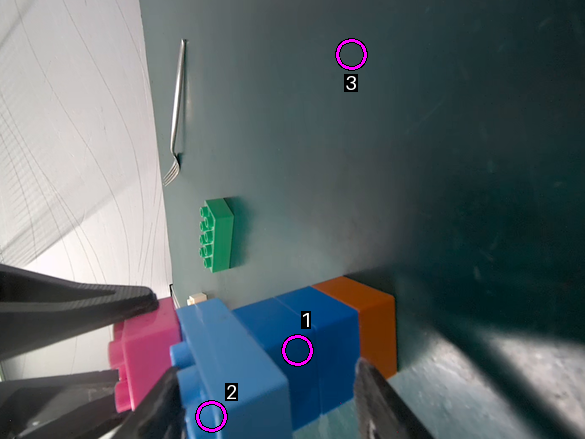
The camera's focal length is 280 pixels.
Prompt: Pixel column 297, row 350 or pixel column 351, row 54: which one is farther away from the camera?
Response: pixel column 351, row 54

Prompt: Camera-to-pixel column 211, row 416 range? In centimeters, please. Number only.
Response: 6.4

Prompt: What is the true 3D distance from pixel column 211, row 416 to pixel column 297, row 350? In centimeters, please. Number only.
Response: 3.6

